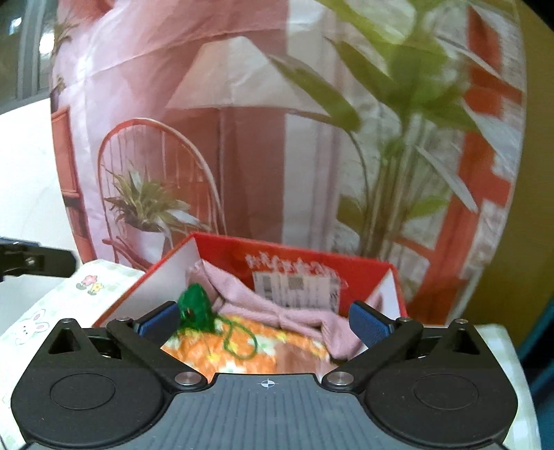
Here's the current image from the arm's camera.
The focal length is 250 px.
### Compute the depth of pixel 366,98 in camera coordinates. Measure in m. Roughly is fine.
0.32m.

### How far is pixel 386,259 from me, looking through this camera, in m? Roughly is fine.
0.45m.

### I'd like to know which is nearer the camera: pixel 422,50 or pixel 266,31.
Pixel 422,50.

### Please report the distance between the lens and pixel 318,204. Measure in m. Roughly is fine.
0.44m.

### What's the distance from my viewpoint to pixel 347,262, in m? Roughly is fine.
0.35m.

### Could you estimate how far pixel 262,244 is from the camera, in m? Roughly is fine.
0.38m.

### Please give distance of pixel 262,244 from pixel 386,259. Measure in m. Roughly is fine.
0.24m.

